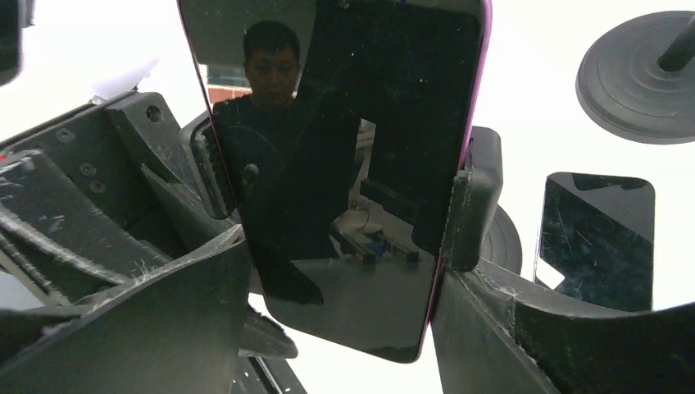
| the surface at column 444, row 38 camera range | 2.6 in |
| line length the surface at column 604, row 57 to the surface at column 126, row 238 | 14.0 in |
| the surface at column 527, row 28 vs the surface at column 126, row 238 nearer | The surface at column 126, row 238 |
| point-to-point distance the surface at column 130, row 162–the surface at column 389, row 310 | 5.2 in |
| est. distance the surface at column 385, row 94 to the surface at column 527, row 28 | 13.2 in |
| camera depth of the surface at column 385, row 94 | 3.0 in |
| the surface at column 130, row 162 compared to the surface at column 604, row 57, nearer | The surface at column 130, row 162 |
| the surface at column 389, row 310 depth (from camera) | 4.6 in |
